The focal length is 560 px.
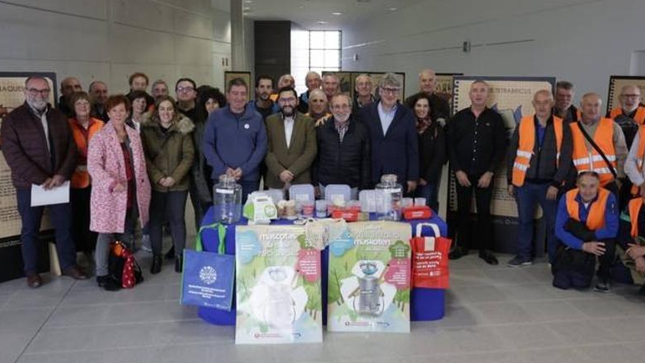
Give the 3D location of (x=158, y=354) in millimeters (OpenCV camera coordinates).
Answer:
(-918, 970, 3183)

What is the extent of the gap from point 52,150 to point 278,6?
15649 mm

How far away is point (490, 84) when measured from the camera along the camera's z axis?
197 inches

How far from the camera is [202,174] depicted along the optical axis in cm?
475

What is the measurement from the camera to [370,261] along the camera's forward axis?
3.32 metres

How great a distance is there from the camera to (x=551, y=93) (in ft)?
15.5

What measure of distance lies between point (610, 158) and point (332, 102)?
2.26m

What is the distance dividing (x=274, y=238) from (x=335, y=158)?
1.28 meters

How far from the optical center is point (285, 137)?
14.6 feet

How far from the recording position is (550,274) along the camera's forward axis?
4547 millimetres

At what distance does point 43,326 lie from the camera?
11.7 ft

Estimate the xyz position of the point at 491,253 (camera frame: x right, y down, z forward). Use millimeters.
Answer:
(1555, 658, 5104)

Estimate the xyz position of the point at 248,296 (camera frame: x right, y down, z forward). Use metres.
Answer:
(-0.43, 0.67, 3.26)

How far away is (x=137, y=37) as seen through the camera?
9236mm

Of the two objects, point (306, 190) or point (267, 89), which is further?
point (267, 89)

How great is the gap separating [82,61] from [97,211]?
405 cm

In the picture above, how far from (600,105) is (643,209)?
0.97 m

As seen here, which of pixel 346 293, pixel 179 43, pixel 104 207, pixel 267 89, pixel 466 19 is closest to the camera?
pixel 346 293

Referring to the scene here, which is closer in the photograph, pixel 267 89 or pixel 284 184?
pixel 284 184

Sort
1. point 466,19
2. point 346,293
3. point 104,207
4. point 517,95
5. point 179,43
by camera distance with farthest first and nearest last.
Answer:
1. point 466,19
2. point 179,43
3. point 517,95
4. point 104,207
5. point 346,293

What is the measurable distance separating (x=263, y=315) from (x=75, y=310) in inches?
56.3

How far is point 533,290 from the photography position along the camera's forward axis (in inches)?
165
